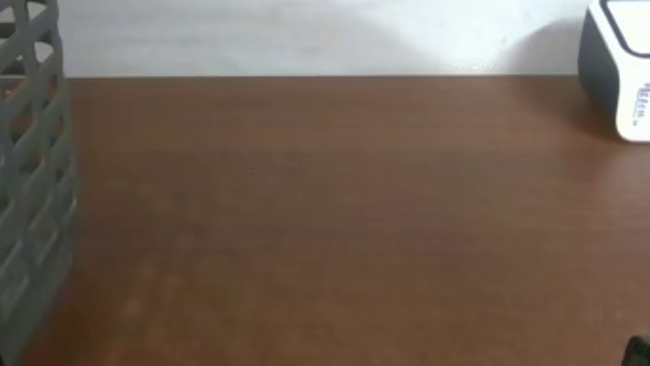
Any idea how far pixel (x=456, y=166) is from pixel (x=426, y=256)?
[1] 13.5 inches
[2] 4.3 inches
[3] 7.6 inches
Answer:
[2]
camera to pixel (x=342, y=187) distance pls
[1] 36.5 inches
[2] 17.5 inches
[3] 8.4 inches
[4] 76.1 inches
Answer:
[2]
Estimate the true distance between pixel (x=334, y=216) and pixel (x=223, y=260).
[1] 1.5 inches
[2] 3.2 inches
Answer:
[2]
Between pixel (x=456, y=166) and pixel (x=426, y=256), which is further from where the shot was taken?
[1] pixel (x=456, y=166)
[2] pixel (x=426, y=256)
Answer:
[1]
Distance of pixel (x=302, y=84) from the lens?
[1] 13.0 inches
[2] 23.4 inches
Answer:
[2]
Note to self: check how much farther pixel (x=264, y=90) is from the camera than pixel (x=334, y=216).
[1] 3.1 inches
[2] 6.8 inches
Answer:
[2]
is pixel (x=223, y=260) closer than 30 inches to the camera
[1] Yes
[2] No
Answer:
[1]
